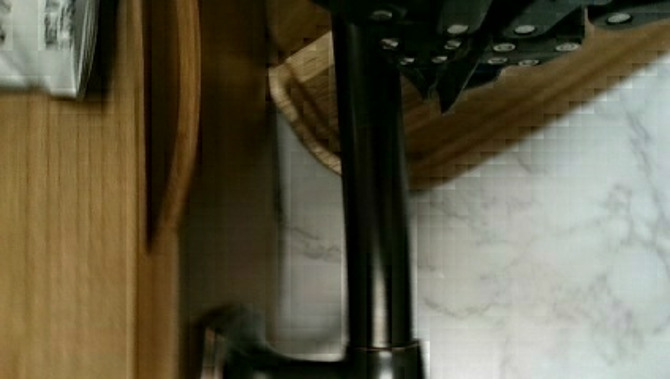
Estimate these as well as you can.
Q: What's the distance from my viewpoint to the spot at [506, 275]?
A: The camera sees the spot at [506, 275] at a depth of 22.6 cm.
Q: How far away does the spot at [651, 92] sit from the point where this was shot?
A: From where the picture was taken, the spot at [651, 92] is about 22.5 cm away.
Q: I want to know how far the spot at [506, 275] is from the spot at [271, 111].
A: Measured point to point, the spot at [506, 275] and the spot at [271, 111] are 13.7 cm apart.
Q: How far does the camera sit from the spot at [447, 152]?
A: The spot at [447, 152] sits 22.6 cm from the camera.
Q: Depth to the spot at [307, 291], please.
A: In camera coordinates, the spot at [307, 291] has a depth of 23.7 cm.
